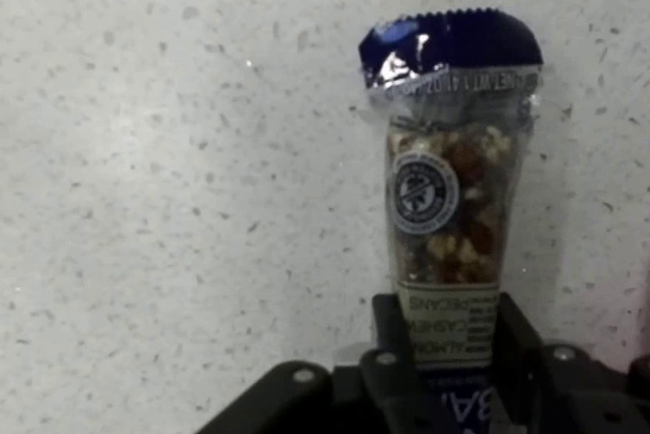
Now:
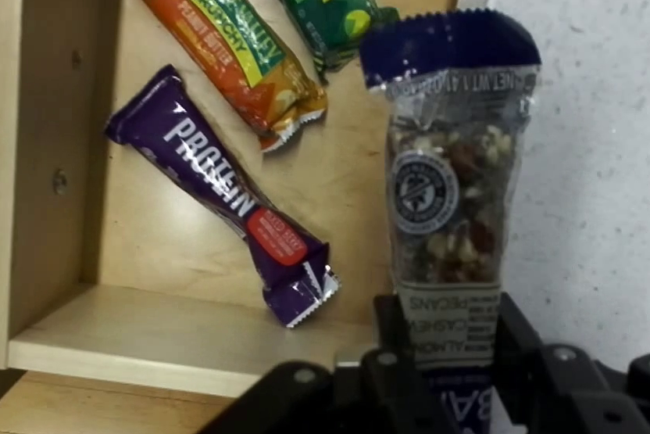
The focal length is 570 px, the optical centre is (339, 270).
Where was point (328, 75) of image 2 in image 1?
out of view
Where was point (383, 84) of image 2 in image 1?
moved
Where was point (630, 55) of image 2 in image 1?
out of view
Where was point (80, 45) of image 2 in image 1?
out of view
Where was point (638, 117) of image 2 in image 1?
out of view
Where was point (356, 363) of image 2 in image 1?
on the gripper
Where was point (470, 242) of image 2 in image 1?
moved
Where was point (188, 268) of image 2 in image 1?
out of view
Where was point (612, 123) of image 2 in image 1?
out of view
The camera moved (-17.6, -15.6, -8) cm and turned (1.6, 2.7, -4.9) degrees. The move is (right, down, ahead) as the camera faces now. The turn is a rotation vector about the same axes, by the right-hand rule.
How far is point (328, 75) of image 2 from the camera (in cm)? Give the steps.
In image 1: out of view, so can't triangulate
Estimated depth ≈ 31.4 cm
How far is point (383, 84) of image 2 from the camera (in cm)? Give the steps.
In image 1: it moved, so can't triangulate
Estimated depth ≈ 12.9 cm
